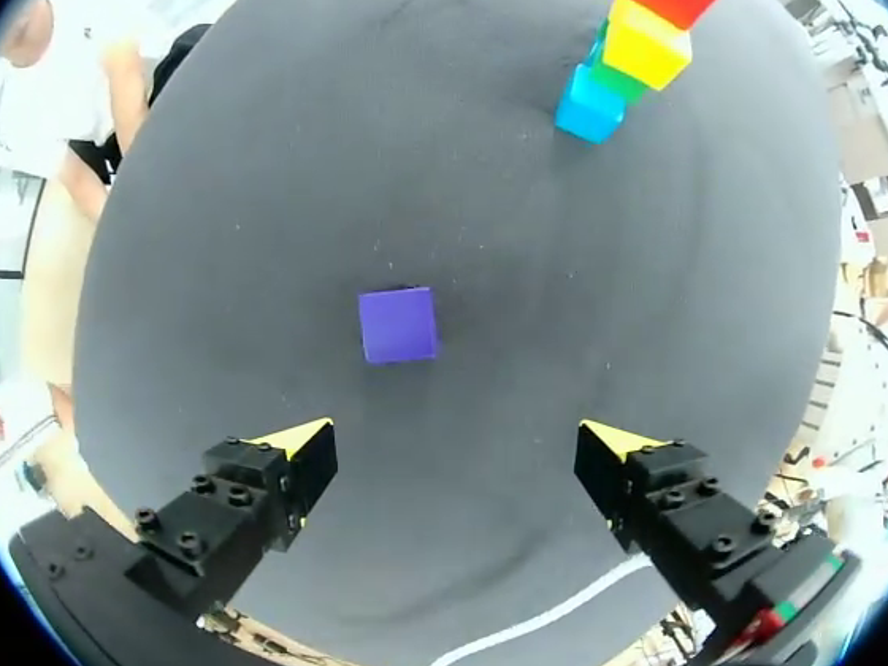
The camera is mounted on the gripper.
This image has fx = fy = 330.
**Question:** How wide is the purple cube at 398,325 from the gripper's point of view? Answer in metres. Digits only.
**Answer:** 0.031

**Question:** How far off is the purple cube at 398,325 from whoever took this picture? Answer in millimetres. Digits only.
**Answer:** 140

